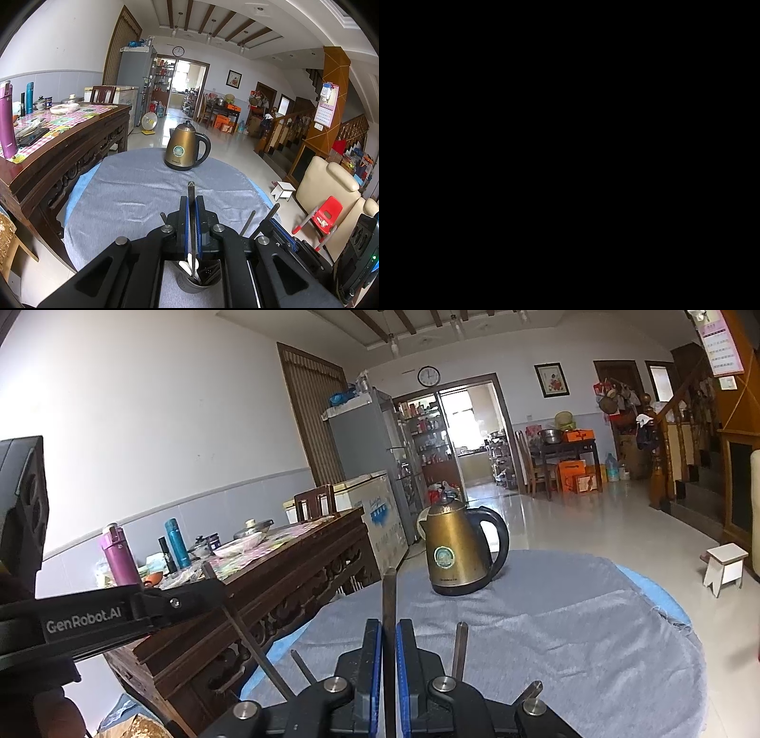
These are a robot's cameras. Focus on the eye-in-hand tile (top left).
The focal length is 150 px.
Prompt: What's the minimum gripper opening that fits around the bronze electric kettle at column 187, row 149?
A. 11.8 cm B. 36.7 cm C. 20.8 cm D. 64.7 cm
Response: C

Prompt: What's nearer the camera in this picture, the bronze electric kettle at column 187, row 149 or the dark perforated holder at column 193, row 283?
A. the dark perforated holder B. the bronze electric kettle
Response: A

